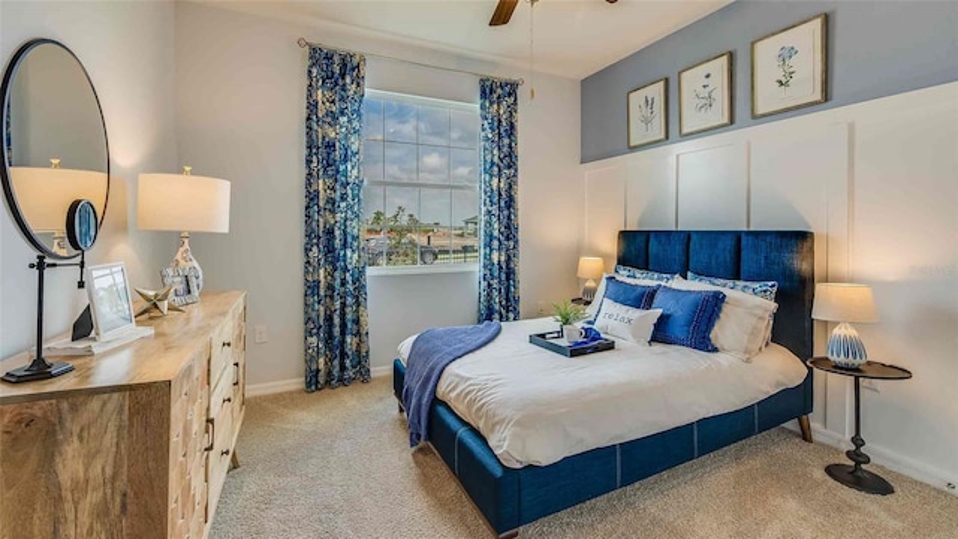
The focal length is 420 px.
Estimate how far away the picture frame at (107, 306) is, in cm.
143.5
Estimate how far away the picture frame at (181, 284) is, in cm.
221.4
